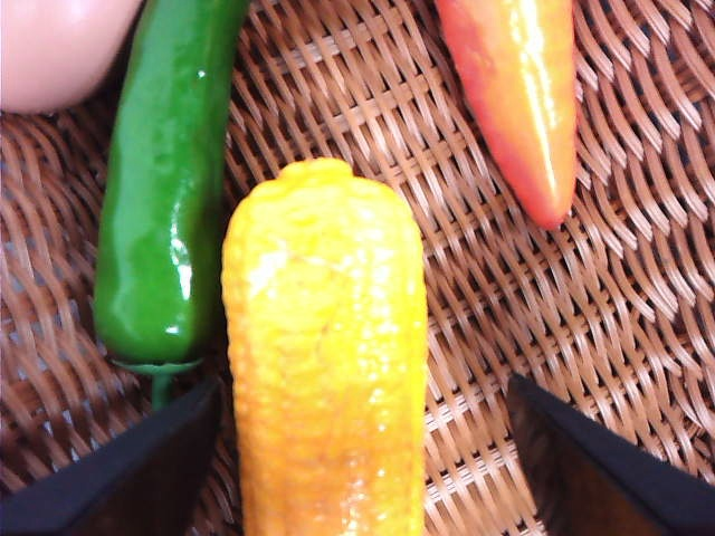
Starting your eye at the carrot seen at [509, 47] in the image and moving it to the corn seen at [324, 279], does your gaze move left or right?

left

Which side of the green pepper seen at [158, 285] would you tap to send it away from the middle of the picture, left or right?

right

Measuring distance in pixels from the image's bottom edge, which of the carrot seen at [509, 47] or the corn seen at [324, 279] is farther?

the carrot

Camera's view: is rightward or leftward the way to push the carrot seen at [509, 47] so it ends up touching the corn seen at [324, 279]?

leftward

